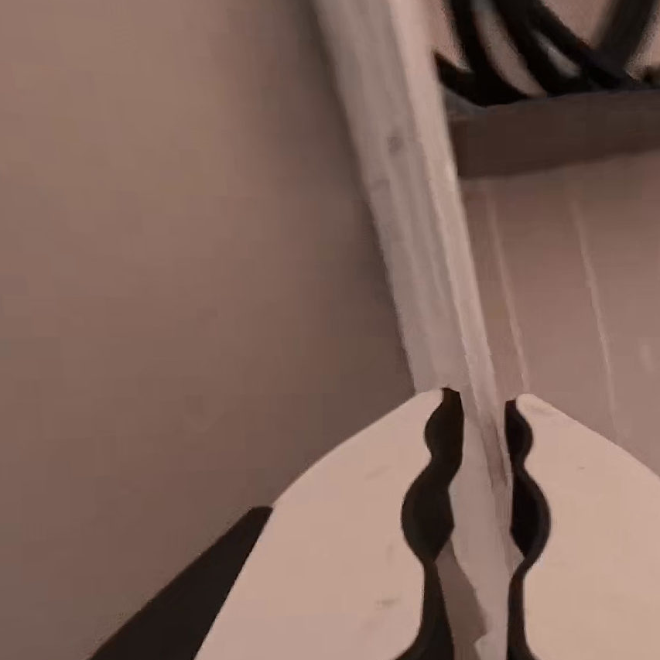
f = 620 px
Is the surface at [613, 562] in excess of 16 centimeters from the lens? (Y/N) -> N
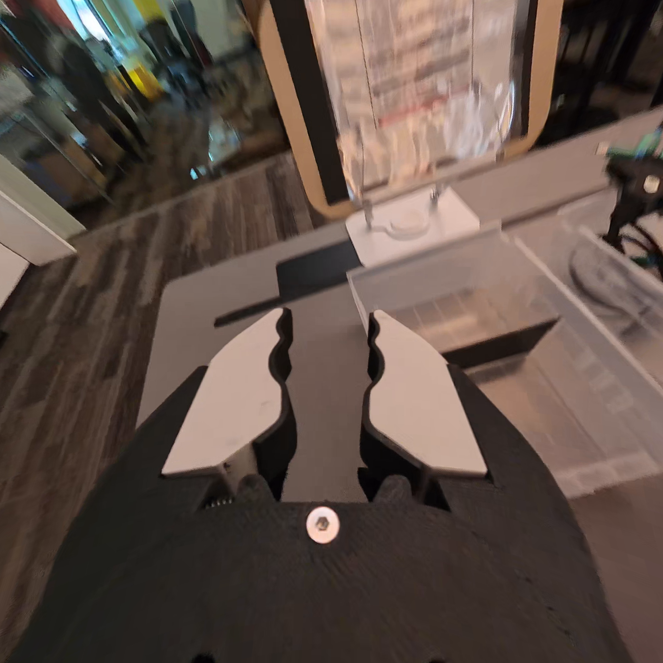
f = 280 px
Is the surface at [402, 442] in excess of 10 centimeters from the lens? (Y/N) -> N
